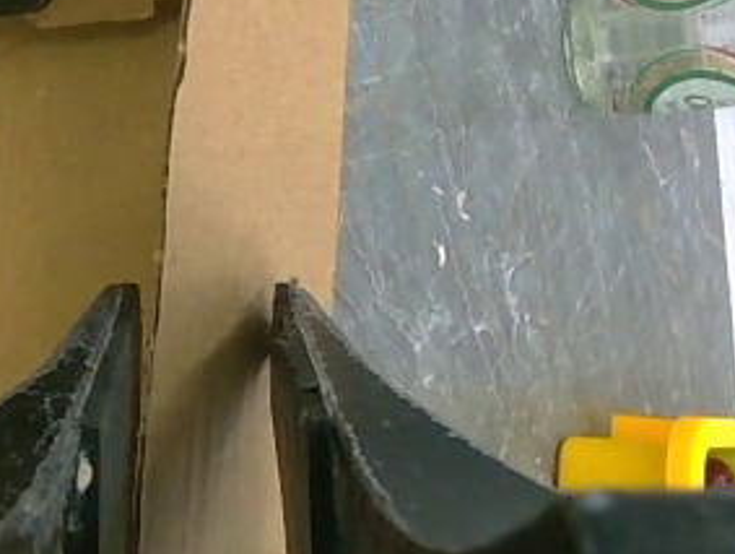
(1) For this image, is the surface at (63, 201) less than 11 cm away from the camera? True or false?
Solution: False
(2) how far is it the surface at (63, 201) to the surface at (671, 219)
A rough figure will do. Tell me briefly.
Solution: About 46 cm, straight-line.
(3) Compared with the surface at (248, 128), is the surface at (16, 6) farther from the camera? True or false?
Solution: True
(4) How far does the surface at (705, 157) sit from the surface at (29, 474)? A rough figure will do. Tell me briefly.
Solution: Looks like 61 cm.
(5) Determine the distance from the surface at (248, 128) to the surface at (16, 6). A rough figure will do. Tell me briefly.
Solution: About 6 cm apart.
(6) Give me the depth of the surface at (705, 157). A rough figure will do. Answer in a sentence.
Solution: It's about 64 cm away.
(7) depth from camera for the surface at (253, 188)
A rough figure will do. Tell me briefly.
Solution: Roughly 14 cm.
(8) whether the surface at (671, 219) is farther from the viewer than the surface at (29, 474)
True or false?
Solution: True
